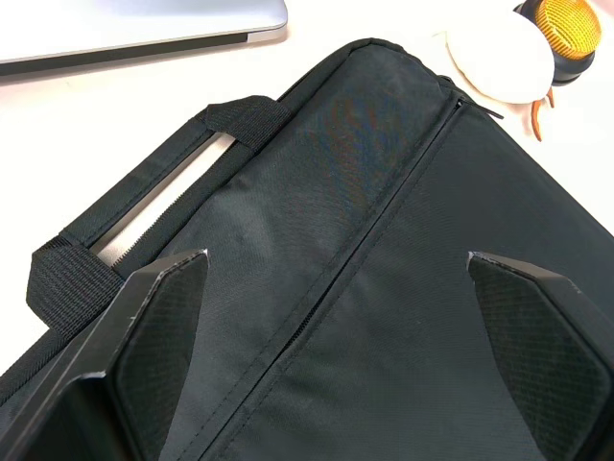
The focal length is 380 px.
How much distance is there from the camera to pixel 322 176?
8.74 inches

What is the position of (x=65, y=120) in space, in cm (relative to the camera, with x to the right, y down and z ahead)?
(-14.1, -6.4, 21.3)

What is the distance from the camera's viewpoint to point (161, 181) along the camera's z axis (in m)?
0.214

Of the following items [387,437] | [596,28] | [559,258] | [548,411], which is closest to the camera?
[548,411]

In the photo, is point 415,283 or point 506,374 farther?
point 415,283

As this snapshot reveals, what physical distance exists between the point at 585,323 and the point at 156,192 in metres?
0.203

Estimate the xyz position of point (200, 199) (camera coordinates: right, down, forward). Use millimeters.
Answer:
(-58, -17, 202)

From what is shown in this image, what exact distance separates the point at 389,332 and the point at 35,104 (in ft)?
0.782

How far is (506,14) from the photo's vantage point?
33.7 centimetres

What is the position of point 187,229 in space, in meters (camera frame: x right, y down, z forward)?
(-0.063, -0.001, 0.193)

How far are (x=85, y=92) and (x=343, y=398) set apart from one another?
0.227 metres

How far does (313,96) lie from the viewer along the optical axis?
0.242 meters

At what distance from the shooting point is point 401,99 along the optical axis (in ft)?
0.851

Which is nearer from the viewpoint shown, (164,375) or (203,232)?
(164,375)

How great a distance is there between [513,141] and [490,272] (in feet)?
0.772

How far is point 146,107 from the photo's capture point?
22.9cm

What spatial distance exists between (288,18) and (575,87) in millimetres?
273

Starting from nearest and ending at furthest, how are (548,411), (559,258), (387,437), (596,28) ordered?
1. (548,411)
2. (387,437)
3. (559,258)
4. (596,28)

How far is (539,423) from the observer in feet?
0.242

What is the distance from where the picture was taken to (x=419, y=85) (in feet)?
0.885

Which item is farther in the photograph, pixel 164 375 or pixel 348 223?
pixel 348 223

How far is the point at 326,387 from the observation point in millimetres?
185
